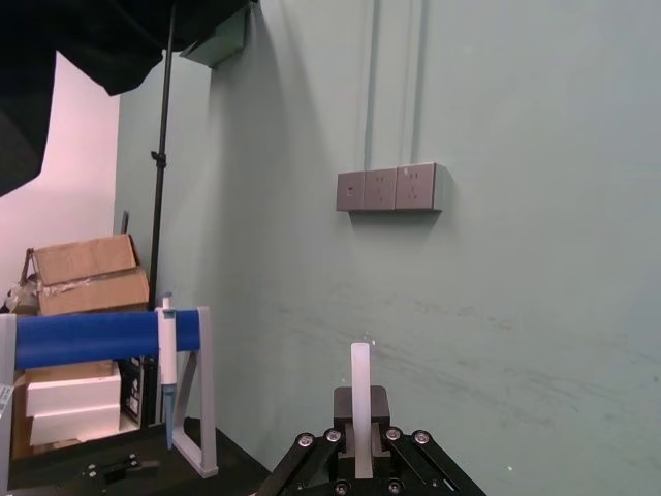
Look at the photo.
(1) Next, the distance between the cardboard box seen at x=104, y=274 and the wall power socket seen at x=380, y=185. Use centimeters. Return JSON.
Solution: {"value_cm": 137.0}
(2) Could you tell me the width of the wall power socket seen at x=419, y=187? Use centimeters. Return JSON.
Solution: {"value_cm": 9.0}
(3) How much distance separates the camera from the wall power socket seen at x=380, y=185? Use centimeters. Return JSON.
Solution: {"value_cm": 84.1}
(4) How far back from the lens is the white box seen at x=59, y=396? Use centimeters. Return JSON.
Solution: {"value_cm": 152.3}
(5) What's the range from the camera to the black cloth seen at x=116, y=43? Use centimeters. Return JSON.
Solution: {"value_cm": 108.7}
